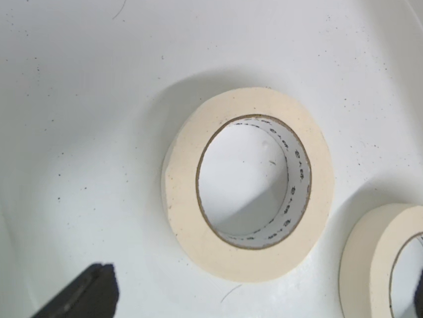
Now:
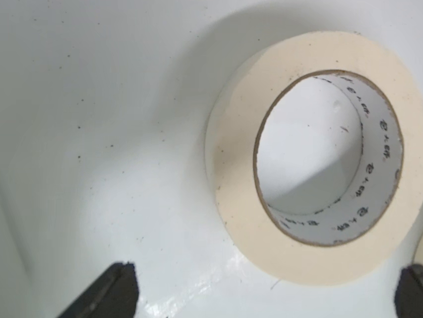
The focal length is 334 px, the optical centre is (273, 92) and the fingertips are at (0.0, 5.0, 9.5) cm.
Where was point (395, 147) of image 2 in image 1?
[306, 168]
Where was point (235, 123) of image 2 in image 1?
[180, 157]
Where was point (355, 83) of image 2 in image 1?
[272, 124]
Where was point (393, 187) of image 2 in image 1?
[306, 199]
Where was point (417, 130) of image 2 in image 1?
[320, 154]
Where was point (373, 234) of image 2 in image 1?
[293, 236]
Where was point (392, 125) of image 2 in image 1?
[301, 152]
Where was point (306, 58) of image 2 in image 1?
[231, 107]
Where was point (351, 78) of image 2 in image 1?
[268, 120]
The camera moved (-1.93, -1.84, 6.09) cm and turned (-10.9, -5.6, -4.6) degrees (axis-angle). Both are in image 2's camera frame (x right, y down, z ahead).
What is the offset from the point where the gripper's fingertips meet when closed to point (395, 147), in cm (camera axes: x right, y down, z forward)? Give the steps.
In image 1: (306, 168)
Lens distortion: small
Corrected for the turn = (306, 168) rotated by (10.9, 5.6, 4.6) degrees = (335, 107)
Parallax in x = 335 - 395 = -60 px
Pixels from centre = 335 - 273 = 62 px
Depth = (focal length · move right - pixels from centre · move ahead) / parallax = (334 · (-1.93) - 62 · 6.09) / (-60) = (-644.62 - 377.58) / (-60) = -1022.2 / (-60) = 17.0 cm
Right of the camera ≈ 6.2 cm
Down from the camera ≈ 2.6 cm
Offset = (right, down, depth) - fingertips = (6.2, 2.6, 17.0) - (0.0, 5.0, 9.5) = (6.2, -2.4, 7.5) cm
If I closed now, would that point be between the fingertips? no
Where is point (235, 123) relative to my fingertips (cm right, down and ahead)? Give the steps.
In image 1: (180, 157)
Lens distortion: small, but non-square pixels can throw off triangulation
Depth by eye ≈ 14.2 cm
Right of the camera = (x - centre x) · depth / focal length = (235 - 273) · 14.2 / 334 = -1.6 cm
Down from the camera = (y - centre y) · depth / focal length = (123 - 92) · 14.2 / 334 = 1.3 cm
Offset = (right, down, depth) - fingertips = (-1.6, 1.3, 14.2) - (0.0, 5.0, 9.5) = (-1.6, -3.7, 4.7) cm
If I closed now, would that point be between the fingertips? no
